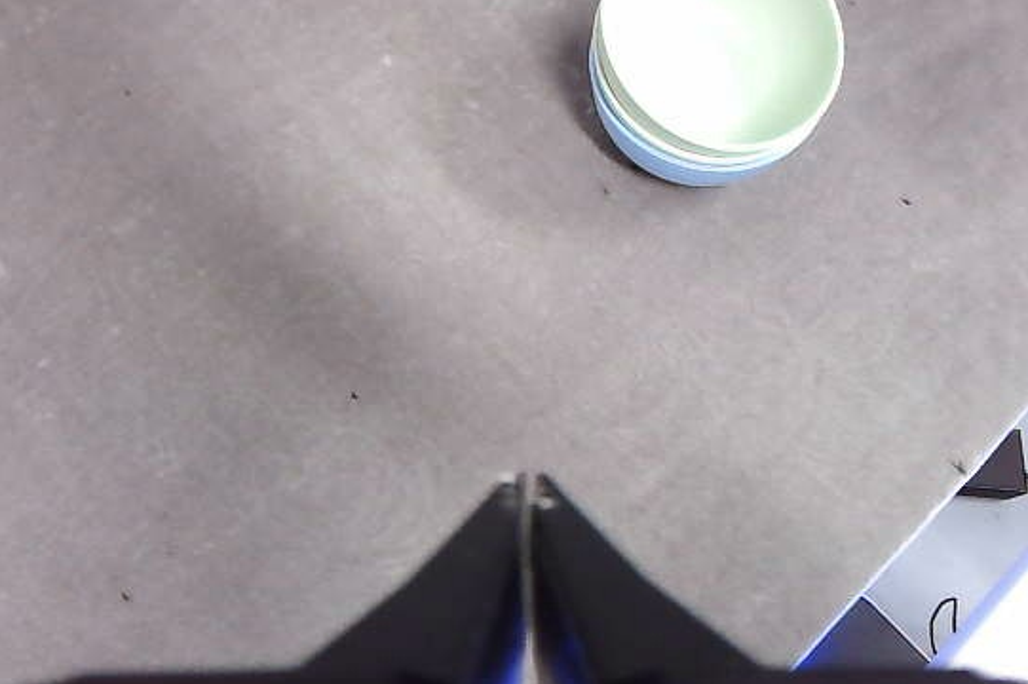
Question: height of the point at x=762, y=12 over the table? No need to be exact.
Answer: 0.05 m.

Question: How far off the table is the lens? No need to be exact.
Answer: 0.46 m.

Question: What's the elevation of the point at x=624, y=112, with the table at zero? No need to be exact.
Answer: 0.05 m.

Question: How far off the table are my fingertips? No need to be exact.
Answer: 0.32 m.

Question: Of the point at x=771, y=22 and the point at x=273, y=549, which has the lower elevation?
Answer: The point at x=273, y=549.

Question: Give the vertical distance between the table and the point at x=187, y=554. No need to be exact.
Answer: 0.00 m.

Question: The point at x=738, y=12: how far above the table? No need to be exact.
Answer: 0.04 m.

